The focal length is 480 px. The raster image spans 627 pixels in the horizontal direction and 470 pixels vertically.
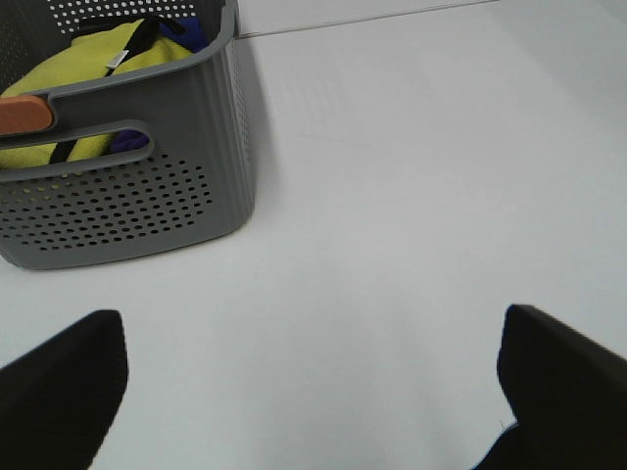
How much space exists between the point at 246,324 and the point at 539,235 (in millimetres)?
272

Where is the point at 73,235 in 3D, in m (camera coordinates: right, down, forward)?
(-0.197, 0.018, 0.403)

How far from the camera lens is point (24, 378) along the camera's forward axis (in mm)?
85

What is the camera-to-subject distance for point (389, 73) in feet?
2.006

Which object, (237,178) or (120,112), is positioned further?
(237,178)

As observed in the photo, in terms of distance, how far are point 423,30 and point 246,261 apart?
433 millimetres

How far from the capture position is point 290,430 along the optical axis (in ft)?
1.127

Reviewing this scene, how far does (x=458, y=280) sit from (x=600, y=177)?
0.646ft

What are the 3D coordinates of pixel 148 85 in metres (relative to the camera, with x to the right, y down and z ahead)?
(-0.103, -0.081, 0.306)

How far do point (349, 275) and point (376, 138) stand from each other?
7.18 inches

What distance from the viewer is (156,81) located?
306 mm

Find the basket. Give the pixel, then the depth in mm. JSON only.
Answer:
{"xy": [147, 196], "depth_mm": 384}

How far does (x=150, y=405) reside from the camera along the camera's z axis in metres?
0.358

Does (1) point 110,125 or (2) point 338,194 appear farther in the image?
(2) point 338,194

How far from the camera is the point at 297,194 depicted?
488mm

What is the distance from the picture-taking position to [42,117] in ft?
0.982

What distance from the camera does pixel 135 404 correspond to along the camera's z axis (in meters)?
0.359

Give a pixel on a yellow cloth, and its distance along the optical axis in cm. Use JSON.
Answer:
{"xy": [88, 60], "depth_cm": 48.4}

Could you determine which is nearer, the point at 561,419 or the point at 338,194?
the point at 561,419
